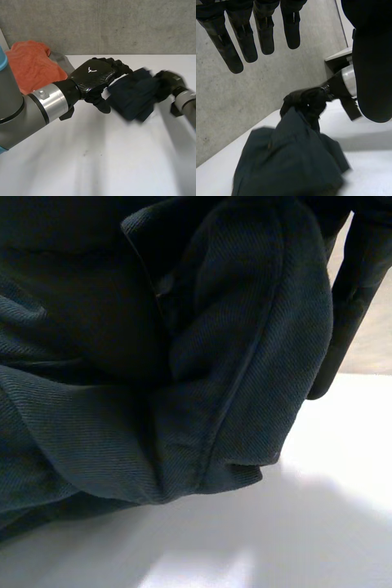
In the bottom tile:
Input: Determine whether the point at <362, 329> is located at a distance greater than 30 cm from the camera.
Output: Yes.
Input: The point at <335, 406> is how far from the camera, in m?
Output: 0.340 m.
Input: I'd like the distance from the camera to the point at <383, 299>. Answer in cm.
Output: 47.0 cm.
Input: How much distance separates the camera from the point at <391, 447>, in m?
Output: 0.235 m.
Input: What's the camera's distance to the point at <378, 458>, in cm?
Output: 21.9 cm.
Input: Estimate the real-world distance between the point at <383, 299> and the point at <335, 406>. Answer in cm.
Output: 24.3 cm.
